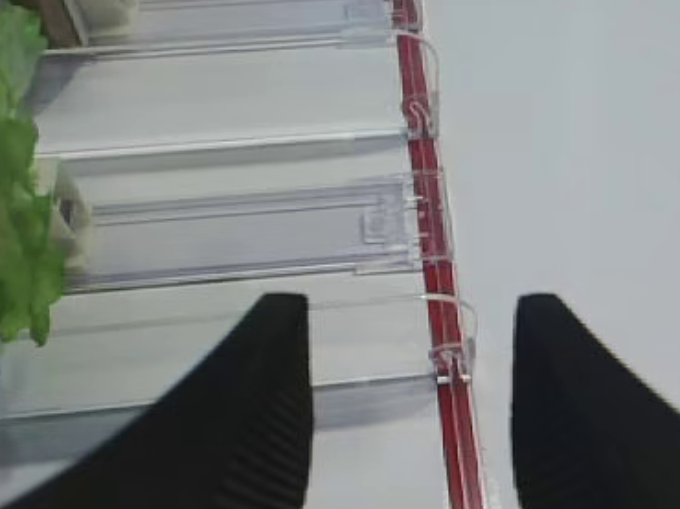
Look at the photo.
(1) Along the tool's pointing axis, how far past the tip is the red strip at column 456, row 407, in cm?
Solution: About 14.0 cm.
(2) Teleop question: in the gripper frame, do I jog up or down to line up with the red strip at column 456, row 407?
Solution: It's down in the gripper's frame.
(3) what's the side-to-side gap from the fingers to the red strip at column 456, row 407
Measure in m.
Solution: About 0.014 m right, I think.
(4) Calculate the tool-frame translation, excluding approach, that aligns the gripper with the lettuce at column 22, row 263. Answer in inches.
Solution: Move 4.3 in left and 2.1 in down.
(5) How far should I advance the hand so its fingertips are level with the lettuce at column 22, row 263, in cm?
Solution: About 12.0 cm along the axis.
